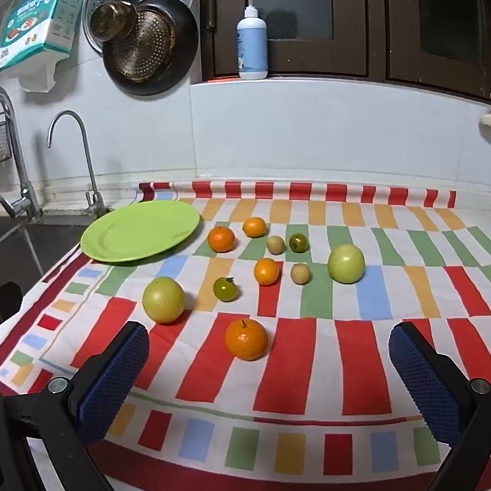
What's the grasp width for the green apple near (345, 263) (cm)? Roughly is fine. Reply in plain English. The green apple near (345, 263) has a width of 5 cm.
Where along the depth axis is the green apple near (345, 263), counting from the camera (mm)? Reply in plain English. The z-distance from the camera to the green apple near (345, 263) is 350 mm.
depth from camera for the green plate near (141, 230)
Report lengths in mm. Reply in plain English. The range from the camera to the green plate near (141, 230) is 495 mm.
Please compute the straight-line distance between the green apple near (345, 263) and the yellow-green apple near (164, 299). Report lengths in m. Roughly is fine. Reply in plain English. The straight-line distance between the green apple near (345, 263) and the yellow-green apple near (164, 299) is 0.22 m.
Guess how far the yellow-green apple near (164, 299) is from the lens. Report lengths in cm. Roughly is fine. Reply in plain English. The camera is separated from the yellow-green apple near (164, 299) by 29 cm.
